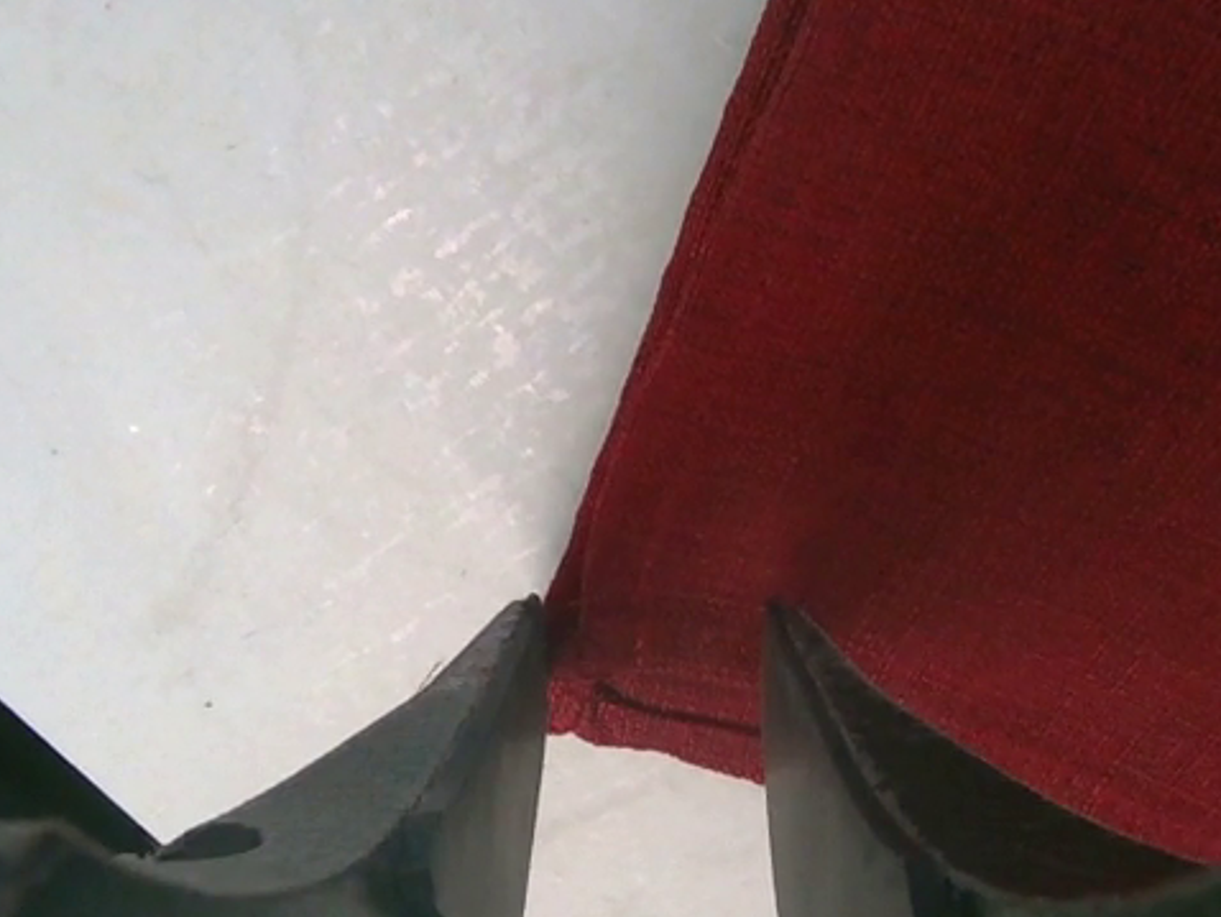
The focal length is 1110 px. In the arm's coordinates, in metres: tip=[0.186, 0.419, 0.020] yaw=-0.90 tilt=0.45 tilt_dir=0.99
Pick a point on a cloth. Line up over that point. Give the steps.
Cloth: pixel (1183, 384)
Where the gripper would land: (654, 614)
Offset right in the image ≈ 0.063 m
Offset up in the image ≈ 0.036 m
Image right, in the arm's axes = (cos(yaw), sin(yaw)) = (cos(-0.90), sin(-0.90)) = (0.622, -0.783)
Image up, in the arm's axes = (-sin(yaw), cos(yaw)) = (0.783, 0.622)
Move = offset right × image right + offset up × image up = 0.063 × (0.622, -0.783) + 0.036 × (0.783, 0.622) = (0.067, -0.027) m
Target = tip + move = (0.186, 0.419) + (0.067, -0.027) = (0.253, 0.392) m
Length of the move = √(0.067² + (-0.027)²) = 0.072 m
Lined up already (within 0.02 m)? 0.072 ≥ 0.02, so no
